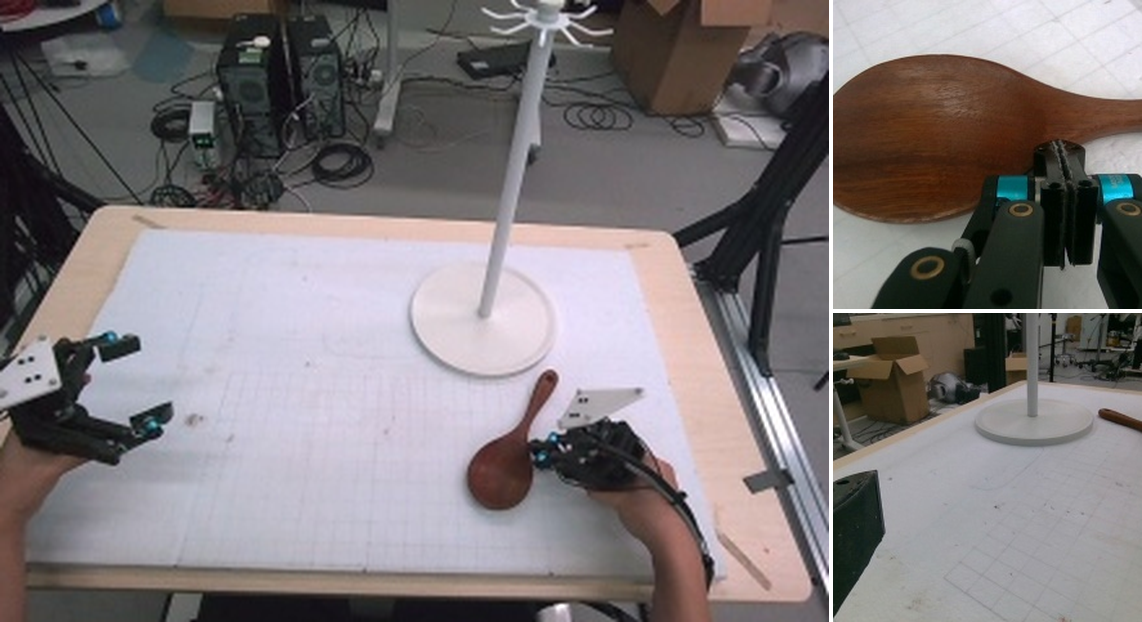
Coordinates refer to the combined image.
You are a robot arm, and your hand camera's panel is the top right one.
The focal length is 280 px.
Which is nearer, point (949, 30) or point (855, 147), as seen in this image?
point (855, 147)

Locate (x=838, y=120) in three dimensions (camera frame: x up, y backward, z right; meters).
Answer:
(0.013, -0.116, -0.056)

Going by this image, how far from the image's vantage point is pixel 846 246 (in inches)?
4.44

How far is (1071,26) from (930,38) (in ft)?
0.245

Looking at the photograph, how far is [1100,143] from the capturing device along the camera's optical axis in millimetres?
115

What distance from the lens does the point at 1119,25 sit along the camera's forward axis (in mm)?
141

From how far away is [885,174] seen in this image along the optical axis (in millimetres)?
108

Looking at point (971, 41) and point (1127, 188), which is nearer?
point (1127, 188)

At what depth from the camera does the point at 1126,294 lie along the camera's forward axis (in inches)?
2.40

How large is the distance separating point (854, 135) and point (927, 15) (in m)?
0.083

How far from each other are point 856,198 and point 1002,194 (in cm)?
5.7

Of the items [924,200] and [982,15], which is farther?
[982,15]

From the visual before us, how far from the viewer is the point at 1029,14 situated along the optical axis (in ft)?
0.492

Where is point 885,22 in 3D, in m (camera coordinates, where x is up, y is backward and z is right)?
(0.071, -0.159, -0.054)

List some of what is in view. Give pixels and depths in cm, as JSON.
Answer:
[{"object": "dark wooden spoon", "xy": [934, 129], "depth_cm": 9.7}]

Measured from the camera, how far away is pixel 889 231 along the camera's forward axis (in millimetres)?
113

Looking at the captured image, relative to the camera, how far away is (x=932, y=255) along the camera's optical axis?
0.196 feet

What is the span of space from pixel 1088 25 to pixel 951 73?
0.284ft
